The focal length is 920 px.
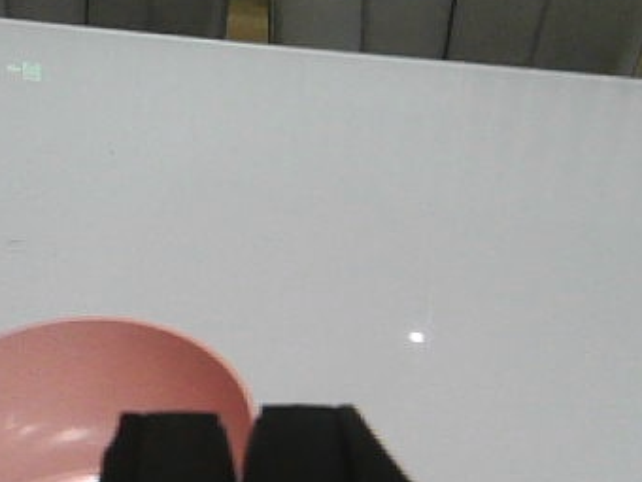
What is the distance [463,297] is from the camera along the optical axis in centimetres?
53.5

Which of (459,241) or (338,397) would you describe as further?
(459,241)

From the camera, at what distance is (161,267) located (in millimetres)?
540

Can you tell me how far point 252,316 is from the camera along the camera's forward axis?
50.5 centimetres

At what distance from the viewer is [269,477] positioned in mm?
97

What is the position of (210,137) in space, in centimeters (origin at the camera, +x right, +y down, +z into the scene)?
(-8.5, -8.0, 70.4)

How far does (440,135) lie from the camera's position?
727mm

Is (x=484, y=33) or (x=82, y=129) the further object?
(x=484, y=33)

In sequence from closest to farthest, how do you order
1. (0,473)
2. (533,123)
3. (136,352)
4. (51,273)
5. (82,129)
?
(0,473) < (136,352) < (51,273) < (82,129) < (533,123)

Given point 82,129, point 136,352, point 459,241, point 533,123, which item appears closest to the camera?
point 136,352

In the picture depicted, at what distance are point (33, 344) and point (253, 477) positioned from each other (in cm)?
31.9

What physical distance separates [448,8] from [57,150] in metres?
0.770

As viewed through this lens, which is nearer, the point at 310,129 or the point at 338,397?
the point at 338,397

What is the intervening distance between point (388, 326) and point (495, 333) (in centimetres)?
5.7

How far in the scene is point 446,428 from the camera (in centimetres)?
44.1

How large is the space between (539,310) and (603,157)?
223mm

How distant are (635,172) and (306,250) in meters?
0.267

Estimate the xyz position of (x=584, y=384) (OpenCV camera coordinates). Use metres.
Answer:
(0.130, 0.071, 0.479)

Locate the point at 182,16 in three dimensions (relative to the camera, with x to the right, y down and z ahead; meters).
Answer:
(-0.193, -0.314, 1.275)

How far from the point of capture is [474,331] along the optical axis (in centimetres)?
50.9

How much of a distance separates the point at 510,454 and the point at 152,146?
36.8cm

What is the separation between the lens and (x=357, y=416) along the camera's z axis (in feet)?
0.366

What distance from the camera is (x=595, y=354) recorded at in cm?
50.1
